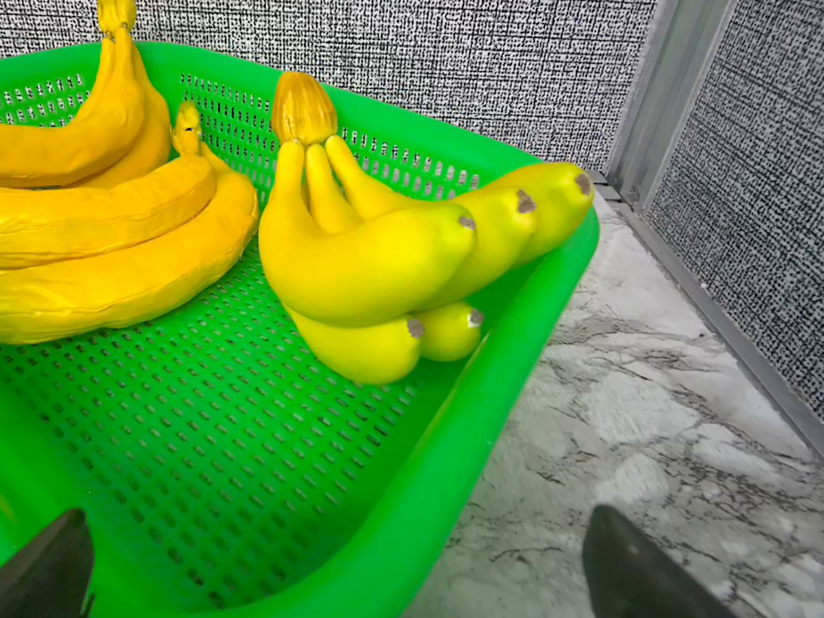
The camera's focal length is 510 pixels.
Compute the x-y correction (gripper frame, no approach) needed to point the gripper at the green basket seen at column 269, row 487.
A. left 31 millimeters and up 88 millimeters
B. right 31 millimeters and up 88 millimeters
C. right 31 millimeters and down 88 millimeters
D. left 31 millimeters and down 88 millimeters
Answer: D
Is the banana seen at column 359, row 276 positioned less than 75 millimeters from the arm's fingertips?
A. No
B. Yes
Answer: A
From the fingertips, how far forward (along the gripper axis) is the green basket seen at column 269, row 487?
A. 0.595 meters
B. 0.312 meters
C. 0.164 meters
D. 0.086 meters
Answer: D
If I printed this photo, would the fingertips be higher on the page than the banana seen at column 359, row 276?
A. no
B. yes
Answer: A
